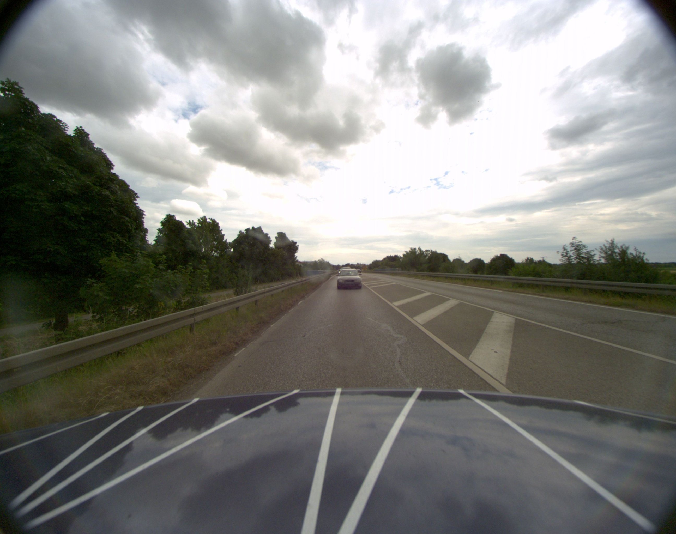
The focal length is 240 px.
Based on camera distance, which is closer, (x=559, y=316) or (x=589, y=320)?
(x=589, y=320)

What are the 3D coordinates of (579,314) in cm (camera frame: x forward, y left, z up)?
(738, -747, -139)

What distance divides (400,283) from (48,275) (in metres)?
21.4

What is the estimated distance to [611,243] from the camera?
1187cm

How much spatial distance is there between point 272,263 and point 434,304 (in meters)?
27.5

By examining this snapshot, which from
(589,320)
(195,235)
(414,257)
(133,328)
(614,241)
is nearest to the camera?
(133,328)

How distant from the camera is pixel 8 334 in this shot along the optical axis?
10.9 m

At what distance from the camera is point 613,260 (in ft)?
40.0

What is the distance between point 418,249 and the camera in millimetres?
42972

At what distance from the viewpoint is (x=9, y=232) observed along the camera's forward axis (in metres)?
6.40

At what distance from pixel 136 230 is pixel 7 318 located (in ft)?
35.8

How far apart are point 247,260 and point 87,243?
21582 millimetres

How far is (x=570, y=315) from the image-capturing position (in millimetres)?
7138

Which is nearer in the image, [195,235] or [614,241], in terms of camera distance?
[614,241]

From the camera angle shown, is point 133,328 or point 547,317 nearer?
point 133,328

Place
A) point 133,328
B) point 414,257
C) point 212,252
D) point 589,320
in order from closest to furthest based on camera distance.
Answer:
point 133,328 < point 589,320 < point 212,252 < point 414,257

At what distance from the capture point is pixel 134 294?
579 cm

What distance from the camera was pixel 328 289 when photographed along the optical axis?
58.4 feet

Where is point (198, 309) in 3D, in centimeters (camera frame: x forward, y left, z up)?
(788, 468, -131)

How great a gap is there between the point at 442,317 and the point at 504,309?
2865mm

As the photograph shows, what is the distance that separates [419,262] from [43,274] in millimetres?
40235

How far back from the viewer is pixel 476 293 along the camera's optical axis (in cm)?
1301

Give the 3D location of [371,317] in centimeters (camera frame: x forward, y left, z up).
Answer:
(781, -105, -157)
